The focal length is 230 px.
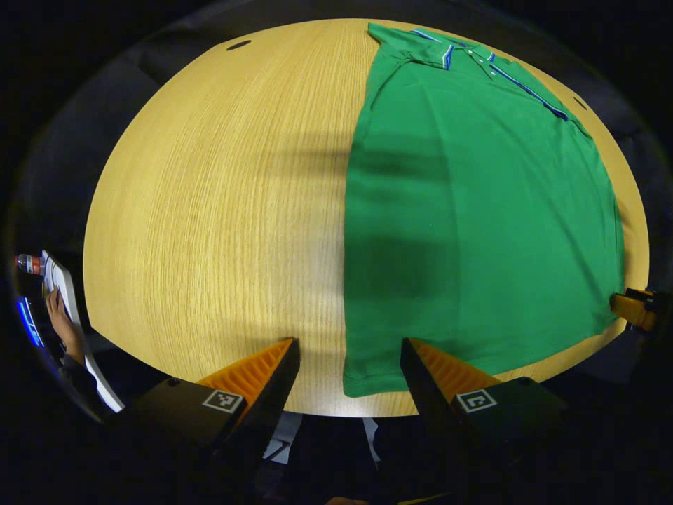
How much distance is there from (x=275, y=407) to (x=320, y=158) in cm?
20.7

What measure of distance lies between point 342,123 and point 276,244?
0.141 meters

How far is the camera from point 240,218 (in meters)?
0.180

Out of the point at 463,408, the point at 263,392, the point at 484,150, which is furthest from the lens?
the point at 484,150

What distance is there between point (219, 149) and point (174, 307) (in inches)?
7.51

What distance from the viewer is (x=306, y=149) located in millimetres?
182

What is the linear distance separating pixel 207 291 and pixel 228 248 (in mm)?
50

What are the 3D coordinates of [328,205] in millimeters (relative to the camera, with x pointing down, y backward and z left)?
(-42, -173, 7)

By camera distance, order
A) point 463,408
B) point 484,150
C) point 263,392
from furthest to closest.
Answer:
point 484,150 → point 263,392 → point 463,408

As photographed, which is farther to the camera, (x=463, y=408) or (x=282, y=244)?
(x=282, y=244)

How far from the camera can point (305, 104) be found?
7.50 inches

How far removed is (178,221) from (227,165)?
0.081 metres

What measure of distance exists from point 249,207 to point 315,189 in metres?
0.060

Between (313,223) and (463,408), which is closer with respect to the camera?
(463,408)

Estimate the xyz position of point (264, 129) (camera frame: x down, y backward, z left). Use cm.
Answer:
(-14.4, -19.2, 7.7)

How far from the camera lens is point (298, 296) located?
17.0 cm

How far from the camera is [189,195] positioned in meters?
0.188

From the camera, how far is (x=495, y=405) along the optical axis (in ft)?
0.168

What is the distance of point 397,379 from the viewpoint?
0.508 ft

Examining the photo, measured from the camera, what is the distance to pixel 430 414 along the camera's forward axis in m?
0.078

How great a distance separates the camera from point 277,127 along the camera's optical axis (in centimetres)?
19.1

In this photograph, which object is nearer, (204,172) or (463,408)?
(463,408)

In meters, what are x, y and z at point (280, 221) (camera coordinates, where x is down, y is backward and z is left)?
(-0.028, -0.176, 0.045)
